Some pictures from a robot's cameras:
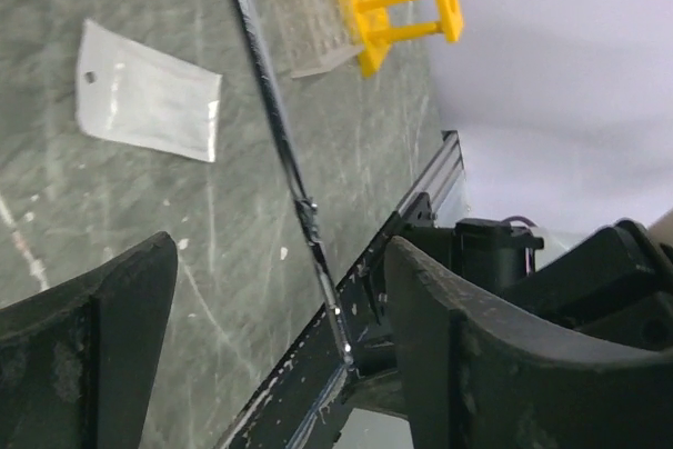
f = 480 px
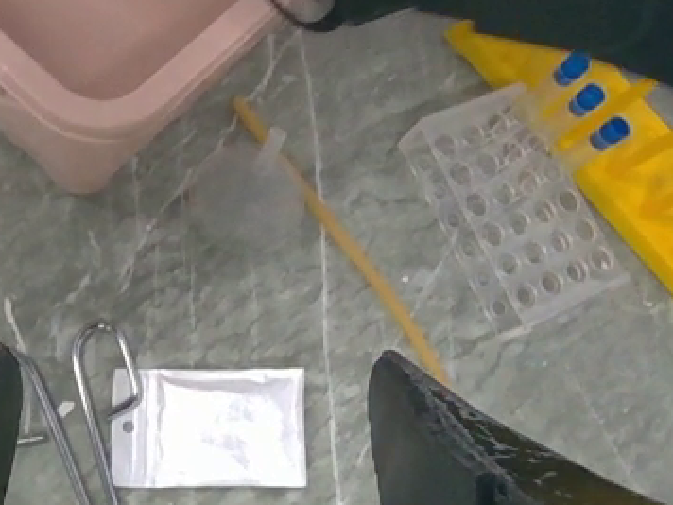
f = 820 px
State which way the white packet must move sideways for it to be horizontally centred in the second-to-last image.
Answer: Right.
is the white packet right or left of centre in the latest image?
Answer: Left.
